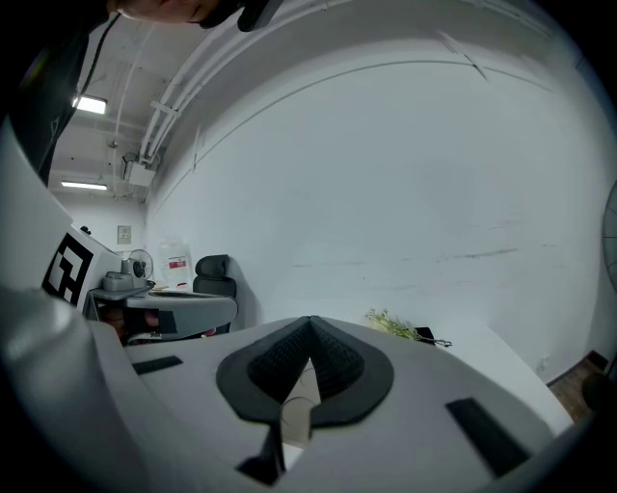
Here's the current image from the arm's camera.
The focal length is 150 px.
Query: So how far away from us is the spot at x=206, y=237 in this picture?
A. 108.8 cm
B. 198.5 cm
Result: A
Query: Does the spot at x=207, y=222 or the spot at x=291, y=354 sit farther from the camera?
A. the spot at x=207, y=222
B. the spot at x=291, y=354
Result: A
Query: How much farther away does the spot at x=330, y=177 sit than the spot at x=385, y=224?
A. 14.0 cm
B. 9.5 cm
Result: B
